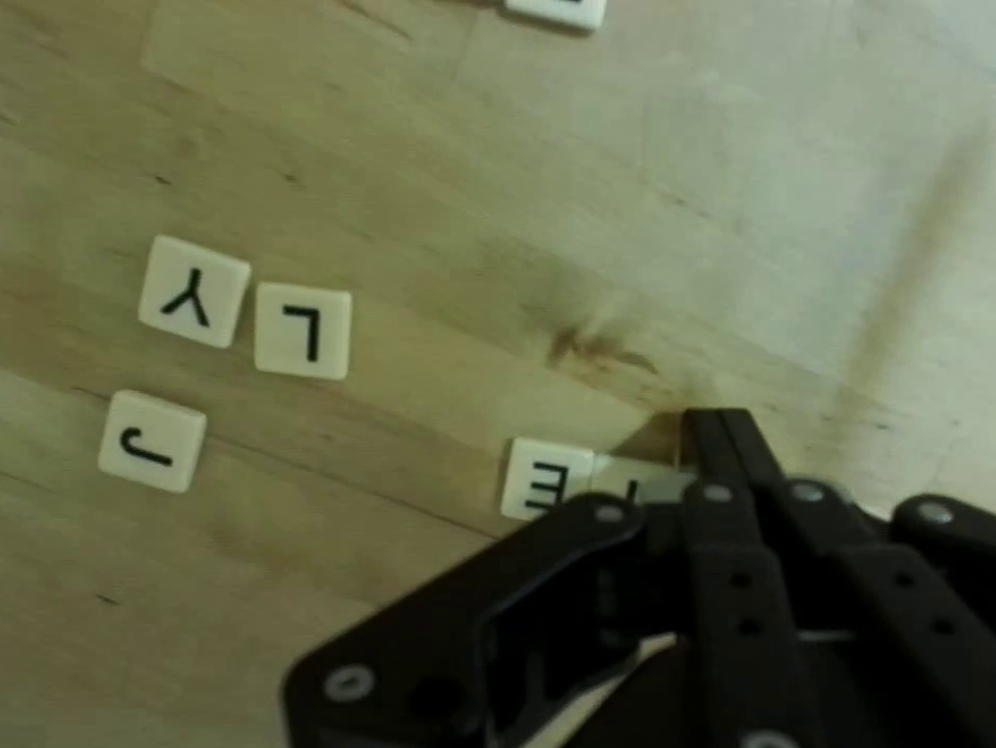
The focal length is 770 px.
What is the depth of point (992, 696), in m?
0.075
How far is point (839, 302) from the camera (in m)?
0.170
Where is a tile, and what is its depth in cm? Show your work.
Location: (153, 428)
Opposite edges: (105, 427), (198, 455)
Span in the image = √((198 - 105)² + (455 - 427)²) = 97 px
Physical span ≈ 2.0 cm
Distance from the camera = focal length × physical span / span in the image = 770 × 2.0 / 97 = 15.9 cm
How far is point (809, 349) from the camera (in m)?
0.172
